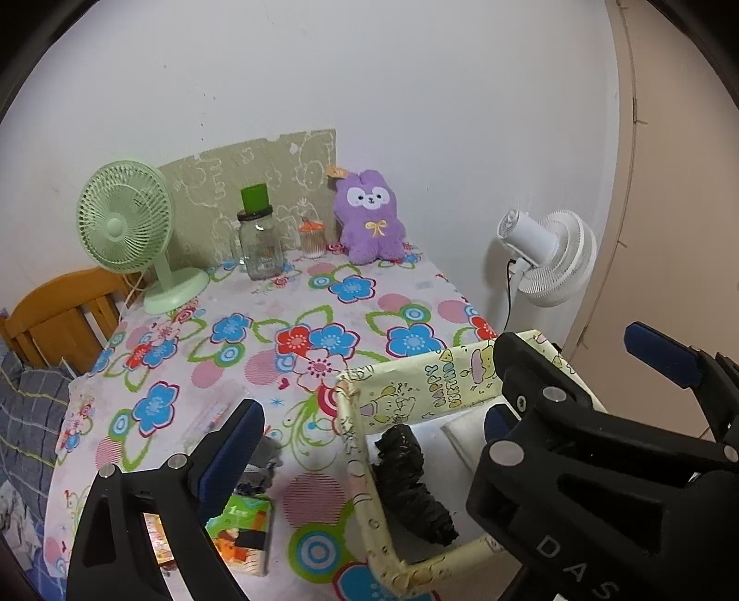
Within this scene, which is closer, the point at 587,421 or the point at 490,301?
the point at 587,421

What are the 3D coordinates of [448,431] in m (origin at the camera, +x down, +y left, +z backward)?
(0.103, -0.072, -0.250)

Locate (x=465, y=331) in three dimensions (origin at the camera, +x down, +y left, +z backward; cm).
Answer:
(1.2, -13.3, -39.4)

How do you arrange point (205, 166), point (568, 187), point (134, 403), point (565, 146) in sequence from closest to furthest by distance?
point (134, 403) → point (205, 166) → point (565, 146) → point (568, 187)

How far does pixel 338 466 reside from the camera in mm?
244

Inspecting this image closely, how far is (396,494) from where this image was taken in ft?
0.590

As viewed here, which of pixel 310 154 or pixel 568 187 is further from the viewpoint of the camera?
pixel 568 187

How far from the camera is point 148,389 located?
308 millimetres

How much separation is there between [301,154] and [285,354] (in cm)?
45.3

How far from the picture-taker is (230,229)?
0.590 meters

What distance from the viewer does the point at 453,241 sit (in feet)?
2.508

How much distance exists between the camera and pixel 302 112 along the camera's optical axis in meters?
0.479

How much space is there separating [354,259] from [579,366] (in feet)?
3.959

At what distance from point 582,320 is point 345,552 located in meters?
1.334

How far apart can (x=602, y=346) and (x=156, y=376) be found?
1.462m

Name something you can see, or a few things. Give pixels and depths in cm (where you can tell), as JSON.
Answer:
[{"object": "purple plush rabbit", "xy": [369, 217], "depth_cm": 54.4}, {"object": "colourful packet", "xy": [240, 531], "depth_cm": 16.3}, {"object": "wooden chair", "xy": [55, 315]}, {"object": "green lid", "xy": [255, 199], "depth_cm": 45.5}, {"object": "green desk fan", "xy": [124, 230]}, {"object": "small orange-topped jar", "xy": [311, 238], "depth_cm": 57.9}]

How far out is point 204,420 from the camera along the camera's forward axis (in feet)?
0.838

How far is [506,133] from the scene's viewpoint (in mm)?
595
